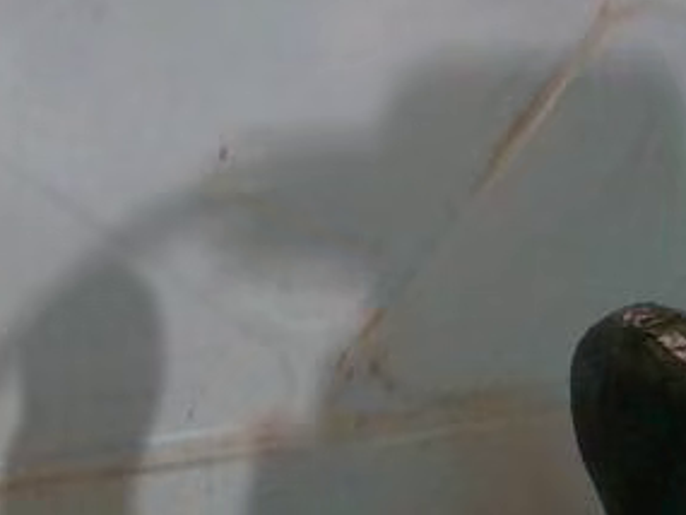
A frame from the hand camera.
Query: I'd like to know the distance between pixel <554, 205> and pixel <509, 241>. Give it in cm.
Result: approx. 1.1 cm
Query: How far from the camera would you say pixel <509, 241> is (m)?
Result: approx. 0.161 m
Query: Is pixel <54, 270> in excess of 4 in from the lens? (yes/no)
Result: yes
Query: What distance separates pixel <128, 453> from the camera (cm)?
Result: approx. 13.7 cm
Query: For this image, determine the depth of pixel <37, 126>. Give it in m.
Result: approx. 0.190 m
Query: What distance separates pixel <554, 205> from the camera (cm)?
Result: approx. 16.6 cm
